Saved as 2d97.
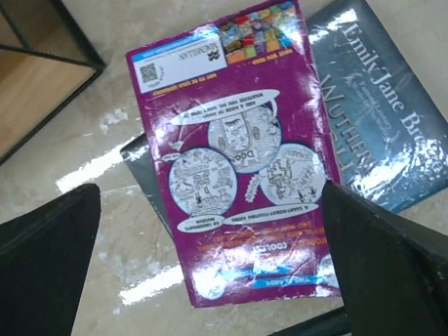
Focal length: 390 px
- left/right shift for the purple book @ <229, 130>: 1.3 centimetres to the right
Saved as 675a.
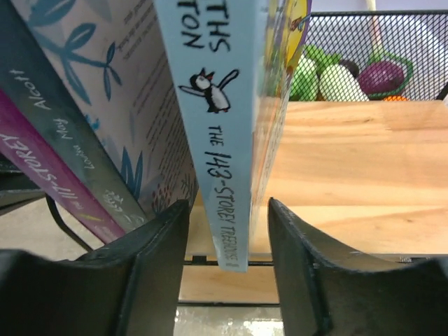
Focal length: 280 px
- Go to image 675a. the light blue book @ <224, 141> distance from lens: 7.6 centimetres
